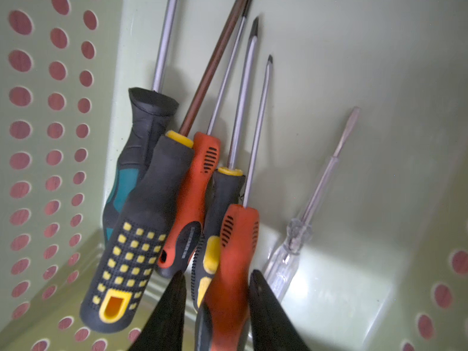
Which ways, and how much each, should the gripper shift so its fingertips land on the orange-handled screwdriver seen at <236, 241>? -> Right 0.6 centimeters, up 2.1 centimeters, forward 0.5 centimeters.
